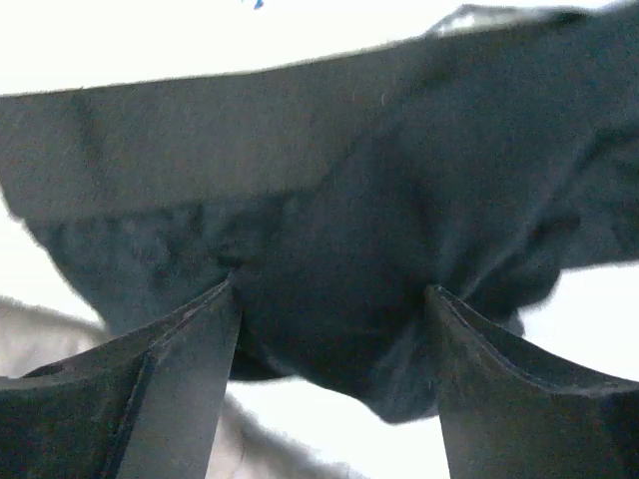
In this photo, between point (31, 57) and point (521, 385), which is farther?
point (31, 57)

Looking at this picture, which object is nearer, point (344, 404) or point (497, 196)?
point (497, 196)

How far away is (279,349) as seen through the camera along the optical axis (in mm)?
143

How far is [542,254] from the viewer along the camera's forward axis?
0.132m

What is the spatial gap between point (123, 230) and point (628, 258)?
6.50 inches

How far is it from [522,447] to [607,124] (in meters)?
0.086

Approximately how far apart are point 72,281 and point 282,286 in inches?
2.88

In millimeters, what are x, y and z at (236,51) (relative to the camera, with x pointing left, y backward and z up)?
(25, -132, 57)

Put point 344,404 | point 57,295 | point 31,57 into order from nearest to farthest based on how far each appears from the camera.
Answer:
point 31,57, point 57,295, point 344,404

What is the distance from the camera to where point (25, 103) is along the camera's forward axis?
0.432 feet

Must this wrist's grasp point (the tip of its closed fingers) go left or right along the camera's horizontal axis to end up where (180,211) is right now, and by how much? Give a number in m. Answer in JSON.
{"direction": "left", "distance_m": 0.047}

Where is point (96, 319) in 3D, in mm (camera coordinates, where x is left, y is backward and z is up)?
(85, -170, -31)

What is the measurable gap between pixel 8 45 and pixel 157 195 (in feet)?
0.200

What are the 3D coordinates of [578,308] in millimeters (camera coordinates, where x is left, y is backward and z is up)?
(-104, -167, -28)

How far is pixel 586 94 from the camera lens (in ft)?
0.345

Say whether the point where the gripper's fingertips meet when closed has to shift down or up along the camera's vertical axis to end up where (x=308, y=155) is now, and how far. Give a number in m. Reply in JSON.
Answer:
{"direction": "up", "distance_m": 0.043}

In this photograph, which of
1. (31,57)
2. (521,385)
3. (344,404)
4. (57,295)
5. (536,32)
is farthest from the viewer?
(344,404)

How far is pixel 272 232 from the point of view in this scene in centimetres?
13.9

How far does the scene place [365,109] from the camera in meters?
0.126

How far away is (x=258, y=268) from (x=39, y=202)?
0.071m

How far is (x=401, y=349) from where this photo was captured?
0.138 m

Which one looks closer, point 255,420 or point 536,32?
point 536,32

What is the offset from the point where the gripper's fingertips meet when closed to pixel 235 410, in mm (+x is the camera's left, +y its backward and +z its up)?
(40, -40, -56)

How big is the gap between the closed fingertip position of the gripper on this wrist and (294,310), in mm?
18

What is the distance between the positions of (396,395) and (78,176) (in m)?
0.126

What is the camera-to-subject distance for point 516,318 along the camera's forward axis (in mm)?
151

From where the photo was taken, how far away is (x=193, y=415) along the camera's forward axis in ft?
0.350
